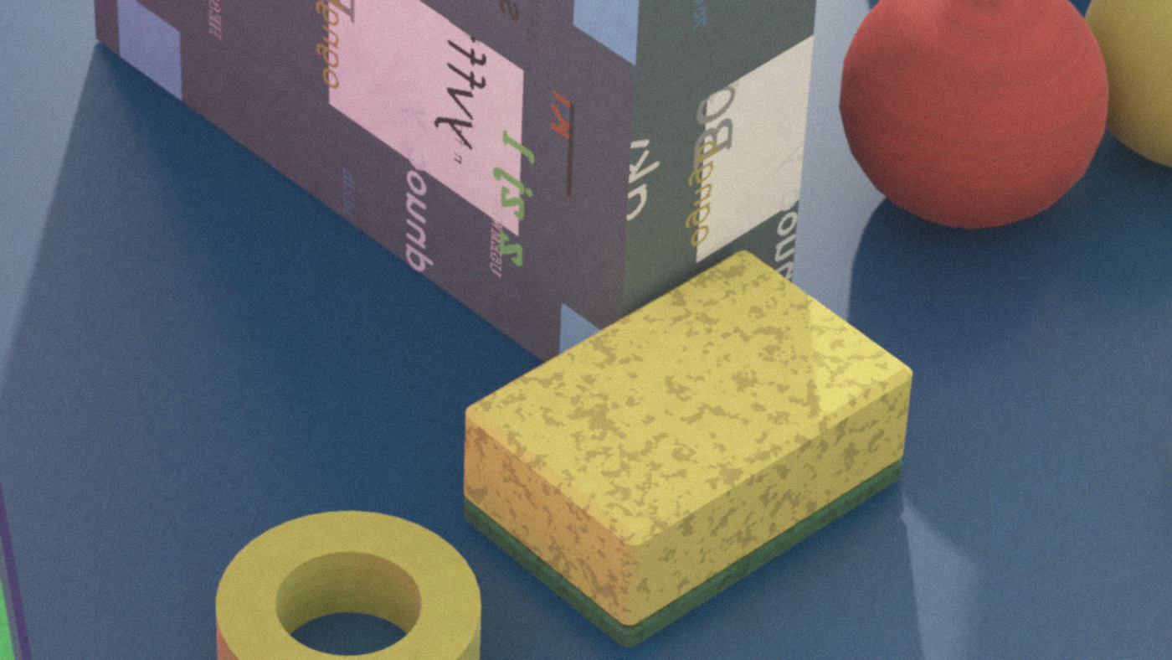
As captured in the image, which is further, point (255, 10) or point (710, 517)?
point (255, 10)

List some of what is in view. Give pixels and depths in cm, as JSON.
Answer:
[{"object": "sponge", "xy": [685, 446], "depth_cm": 95.9}]

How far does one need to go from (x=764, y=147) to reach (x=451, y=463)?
103 mm

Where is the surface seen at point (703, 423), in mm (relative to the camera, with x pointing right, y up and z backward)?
(26, -21, -965)

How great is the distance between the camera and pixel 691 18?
95.4 cm

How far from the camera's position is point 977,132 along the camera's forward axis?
40.65 inches

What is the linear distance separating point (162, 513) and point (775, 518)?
14.0 cm

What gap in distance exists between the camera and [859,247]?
1066 millimetres

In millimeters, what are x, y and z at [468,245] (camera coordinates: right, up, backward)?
(-28, 20, -1031)

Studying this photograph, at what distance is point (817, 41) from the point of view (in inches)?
44.40

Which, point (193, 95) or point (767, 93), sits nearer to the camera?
point (767, 93)

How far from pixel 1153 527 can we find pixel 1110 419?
0.037 metres

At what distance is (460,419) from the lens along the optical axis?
3.329ft

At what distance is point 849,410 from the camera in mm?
972

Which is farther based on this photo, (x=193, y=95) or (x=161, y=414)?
(x=193, y=95)

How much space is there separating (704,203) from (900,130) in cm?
6.7

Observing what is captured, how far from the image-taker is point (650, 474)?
0.952m

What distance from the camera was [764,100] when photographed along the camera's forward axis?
3.259 feet
